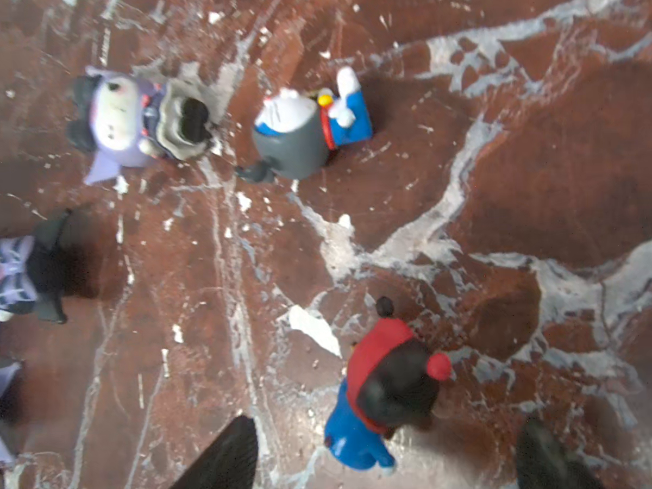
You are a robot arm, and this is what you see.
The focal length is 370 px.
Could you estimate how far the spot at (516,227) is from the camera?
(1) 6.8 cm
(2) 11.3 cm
2
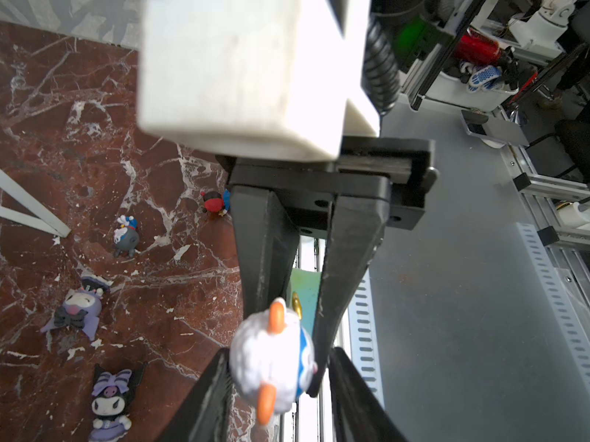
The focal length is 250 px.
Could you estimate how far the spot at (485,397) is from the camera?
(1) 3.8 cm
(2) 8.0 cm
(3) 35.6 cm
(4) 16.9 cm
3
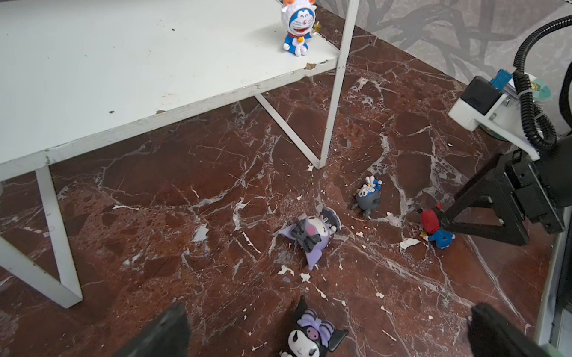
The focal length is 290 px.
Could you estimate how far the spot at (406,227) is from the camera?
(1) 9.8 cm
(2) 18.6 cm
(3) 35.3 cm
3
